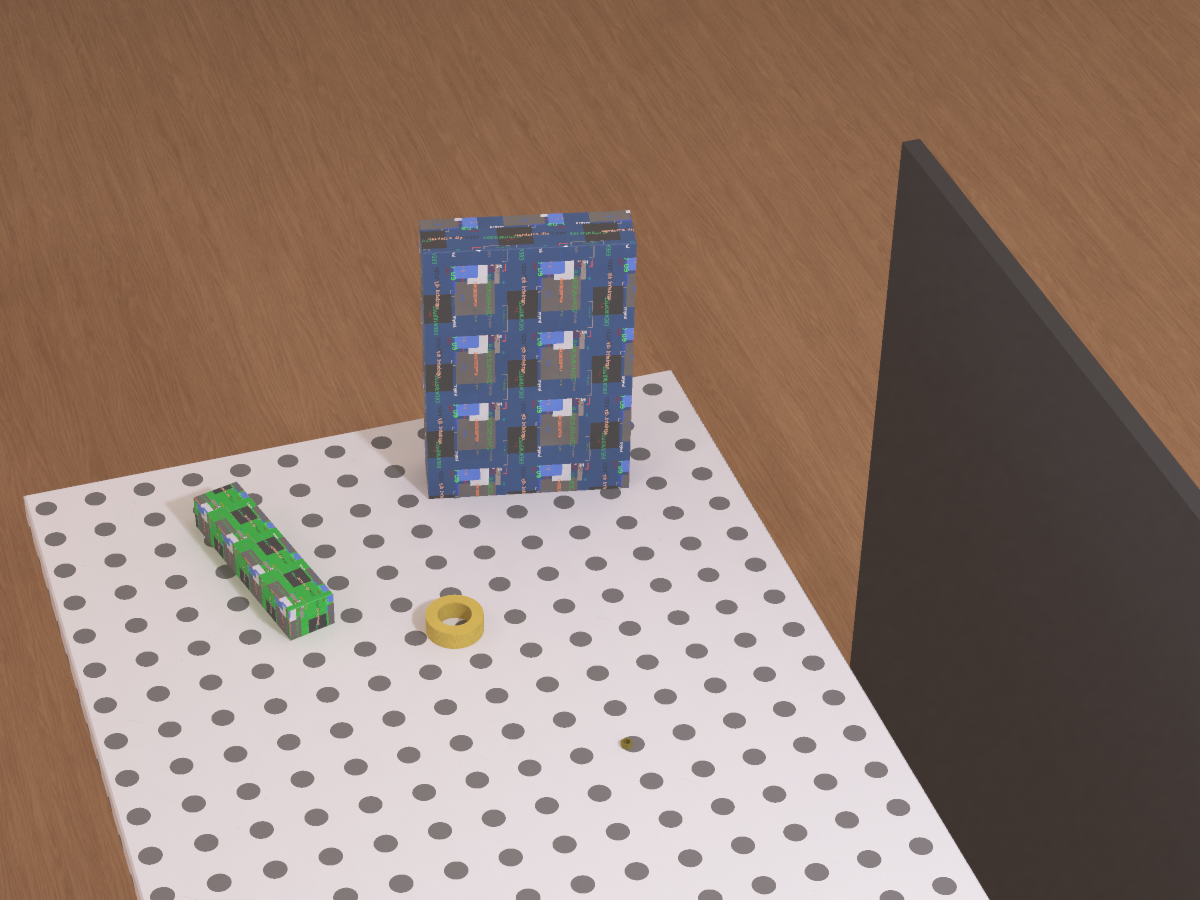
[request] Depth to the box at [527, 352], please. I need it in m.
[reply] approx. 2.67 m
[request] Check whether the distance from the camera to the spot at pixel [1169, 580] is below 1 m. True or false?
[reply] false
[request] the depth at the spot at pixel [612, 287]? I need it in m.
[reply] approx. 2.64 m
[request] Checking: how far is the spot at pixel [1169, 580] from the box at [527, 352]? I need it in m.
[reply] approx. 0.63 m
